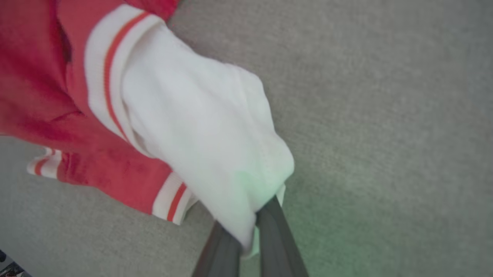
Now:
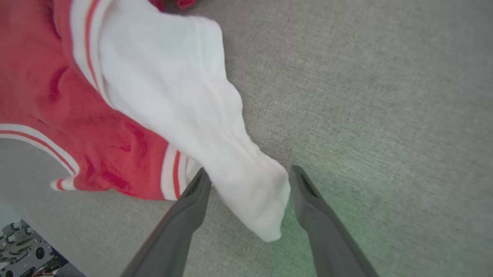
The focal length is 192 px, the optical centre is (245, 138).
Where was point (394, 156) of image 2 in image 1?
[317, 136]
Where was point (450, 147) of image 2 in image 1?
[375, 127]
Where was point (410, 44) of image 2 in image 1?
[338, 22]
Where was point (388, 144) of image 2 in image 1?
[311, 124]
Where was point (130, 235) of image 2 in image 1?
[58, 229]
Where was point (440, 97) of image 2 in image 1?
[366, 76]
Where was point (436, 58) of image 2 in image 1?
[364, 35]
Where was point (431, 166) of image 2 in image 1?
[356, 146]
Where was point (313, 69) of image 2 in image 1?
[238, 49]
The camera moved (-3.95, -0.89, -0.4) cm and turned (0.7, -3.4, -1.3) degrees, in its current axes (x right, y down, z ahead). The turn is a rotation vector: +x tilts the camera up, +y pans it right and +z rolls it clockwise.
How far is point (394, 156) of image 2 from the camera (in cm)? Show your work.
In image 1: (317, 136)
Lens distortion: small
Without the rotation = (317, 136) rotated by (-0.7, 3.4, 1.3) degrees = (330, 140)
Shift in x = 330 - 394 = -64 px
Pixels from centre = 330 - 245 = 85 px
Depth = (focal length · move right - pixels from centre · move ahead) / shift = (192 · (-3.95) - 85 · (-0.4)) / (-64) = (-758.4 - (-34)) / (-64) = -724.4 / (-64) = 11.3 cm
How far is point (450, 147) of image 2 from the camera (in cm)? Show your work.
In image 1: (375, 127)
Lens distortion: too large to triangulate
Depth by eye ≈ 10.6 cm
